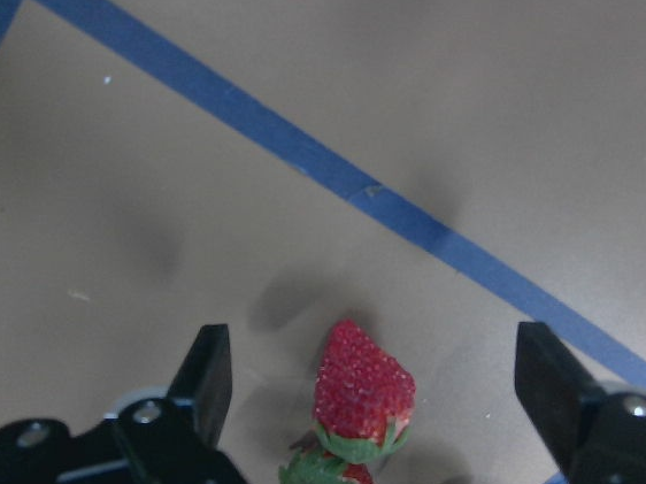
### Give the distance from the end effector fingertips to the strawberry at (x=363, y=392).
1.5 centimetres

